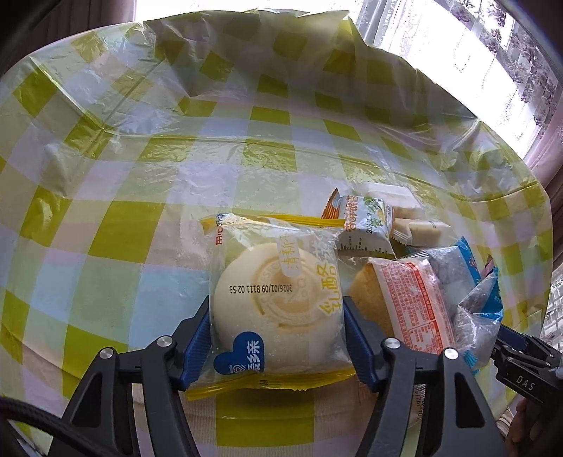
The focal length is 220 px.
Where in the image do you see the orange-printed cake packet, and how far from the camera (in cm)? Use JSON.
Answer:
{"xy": [412, 309], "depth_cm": 9.6}

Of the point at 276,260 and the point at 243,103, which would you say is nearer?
the point at 276,260

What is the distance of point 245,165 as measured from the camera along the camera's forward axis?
0.20m

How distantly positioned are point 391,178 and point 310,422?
0.27 metres

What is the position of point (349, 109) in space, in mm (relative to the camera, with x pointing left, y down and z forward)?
(-144, -268, 357)

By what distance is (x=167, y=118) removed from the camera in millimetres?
225

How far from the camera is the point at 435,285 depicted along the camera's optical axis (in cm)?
10.4

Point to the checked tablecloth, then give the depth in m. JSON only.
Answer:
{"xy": [116, 225], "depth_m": 0.137}

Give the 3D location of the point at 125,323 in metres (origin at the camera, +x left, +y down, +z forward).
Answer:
(0.094, 0.050, 0.104)

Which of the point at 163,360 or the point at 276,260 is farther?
the point at 276,260

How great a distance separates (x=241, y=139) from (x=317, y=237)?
17.3 cm

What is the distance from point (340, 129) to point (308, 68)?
0.16m

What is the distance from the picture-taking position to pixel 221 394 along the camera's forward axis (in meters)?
0.10

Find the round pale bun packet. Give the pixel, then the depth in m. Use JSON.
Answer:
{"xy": [278, 302], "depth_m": 0.090}

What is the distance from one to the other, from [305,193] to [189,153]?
12.5cm

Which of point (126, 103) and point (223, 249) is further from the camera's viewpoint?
point (126, 103)

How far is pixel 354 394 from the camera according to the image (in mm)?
106

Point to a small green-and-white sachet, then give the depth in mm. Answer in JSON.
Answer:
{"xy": [366, 225], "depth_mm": 139}

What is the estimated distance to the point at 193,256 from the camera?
5.45 inches

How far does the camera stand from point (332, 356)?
0.293 ft

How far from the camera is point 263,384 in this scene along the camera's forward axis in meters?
0.09
